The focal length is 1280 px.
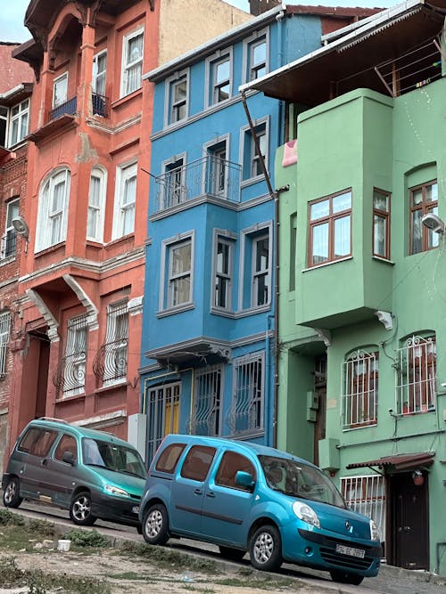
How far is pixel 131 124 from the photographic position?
35250mm

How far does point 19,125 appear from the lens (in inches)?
1614

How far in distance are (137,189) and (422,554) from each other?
13933 mm

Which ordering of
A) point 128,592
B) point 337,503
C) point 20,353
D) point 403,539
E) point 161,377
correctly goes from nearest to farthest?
point 128,592 < point 337,503 < point 403,539 < point 161,377 < point 20,353

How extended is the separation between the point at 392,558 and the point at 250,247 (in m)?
8.91

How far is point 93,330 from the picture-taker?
34.7 m

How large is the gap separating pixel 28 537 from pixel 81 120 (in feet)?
53.9

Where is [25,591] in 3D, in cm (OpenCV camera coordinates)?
(-232, 347, 1508)

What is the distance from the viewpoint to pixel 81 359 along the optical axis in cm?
3525

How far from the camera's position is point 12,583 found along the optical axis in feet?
52.3

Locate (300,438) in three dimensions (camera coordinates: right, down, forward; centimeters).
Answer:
(171, 315, 2852)

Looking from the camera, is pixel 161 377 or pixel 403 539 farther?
pixel 161 377

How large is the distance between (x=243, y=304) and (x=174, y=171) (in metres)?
4.43

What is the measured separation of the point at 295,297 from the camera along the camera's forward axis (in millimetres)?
27812

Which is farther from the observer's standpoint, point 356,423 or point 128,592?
point 356,423

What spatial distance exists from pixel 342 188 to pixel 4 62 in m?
21.7

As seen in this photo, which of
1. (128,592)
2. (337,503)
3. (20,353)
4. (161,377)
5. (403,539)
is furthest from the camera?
(20,353)

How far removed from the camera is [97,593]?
1513 centimetres

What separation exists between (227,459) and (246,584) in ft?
11.1

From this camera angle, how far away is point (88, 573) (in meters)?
17.9

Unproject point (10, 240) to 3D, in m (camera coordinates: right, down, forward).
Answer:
(-6.58, -1.74, 39.72)

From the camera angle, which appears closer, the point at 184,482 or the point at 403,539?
the point at 184,482

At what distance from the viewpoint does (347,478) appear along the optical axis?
2641 centimetres
